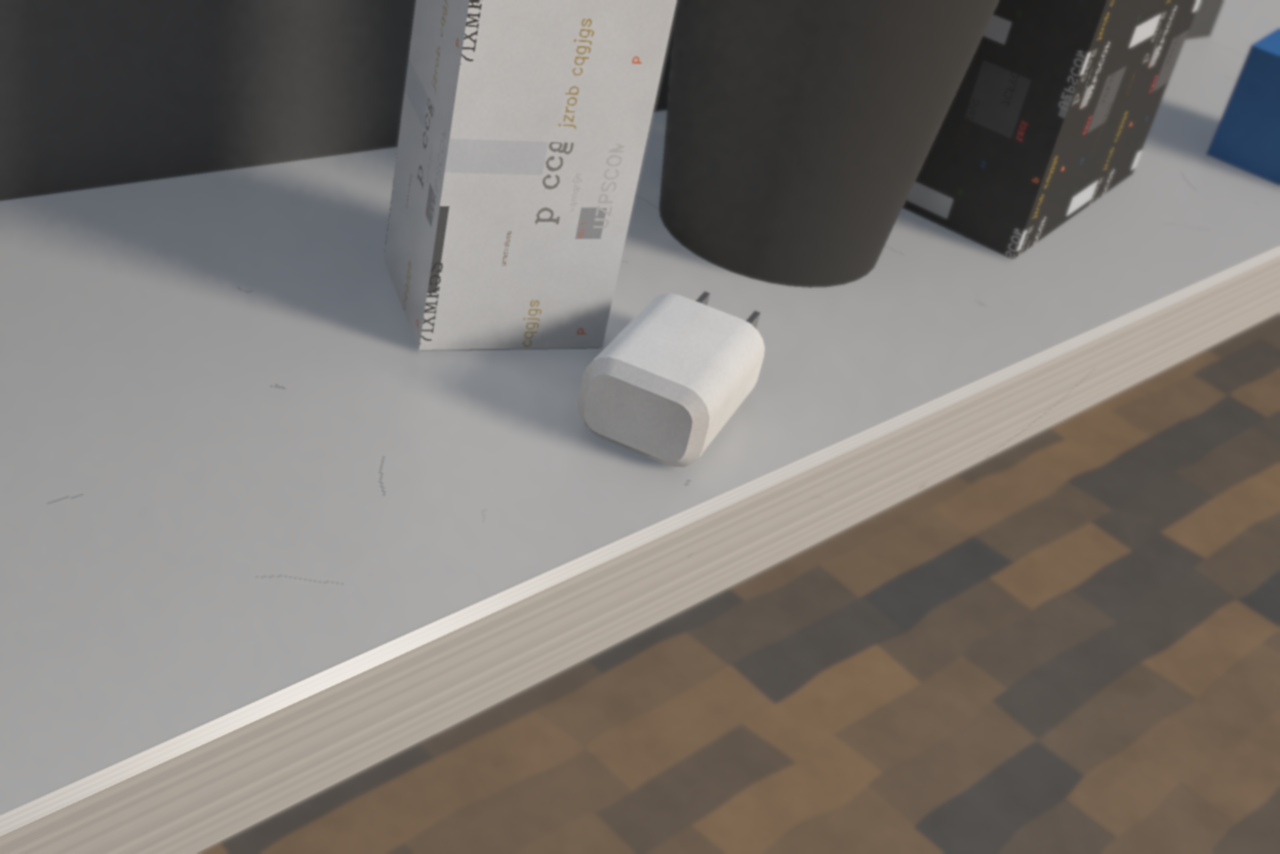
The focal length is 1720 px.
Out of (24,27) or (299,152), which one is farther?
(299,152)

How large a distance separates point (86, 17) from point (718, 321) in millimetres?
157

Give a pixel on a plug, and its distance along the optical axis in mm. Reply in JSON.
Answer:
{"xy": [672, 378], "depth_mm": 351}

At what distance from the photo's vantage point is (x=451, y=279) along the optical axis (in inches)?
14.53

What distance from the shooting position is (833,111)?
40.3cm

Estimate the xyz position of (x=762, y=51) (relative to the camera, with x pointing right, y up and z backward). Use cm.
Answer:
(2.8, 8.7, -39.8)

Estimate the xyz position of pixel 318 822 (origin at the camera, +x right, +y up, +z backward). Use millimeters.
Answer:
(-252, -310, -1345)

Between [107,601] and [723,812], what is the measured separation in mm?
1191

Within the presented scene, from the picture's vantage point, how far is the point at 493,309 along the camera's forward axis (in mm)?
377

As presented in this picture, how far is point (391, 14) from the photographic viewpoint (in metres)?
0.434

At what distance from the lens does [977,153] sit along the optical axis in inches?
18.42

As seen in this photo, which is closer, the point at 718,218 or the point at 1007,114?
the point at 718,218

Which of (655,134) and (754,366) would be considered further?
(655,134)

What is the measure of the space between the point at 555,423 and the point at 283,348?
6.1 cm

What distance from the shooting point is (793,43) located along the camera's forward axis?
1.292ft

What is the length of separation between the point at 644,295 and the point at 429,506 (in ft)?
0.347

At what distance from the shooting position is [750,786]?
1469mm

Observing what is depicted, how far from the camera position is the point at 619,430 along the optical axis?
0.358 m
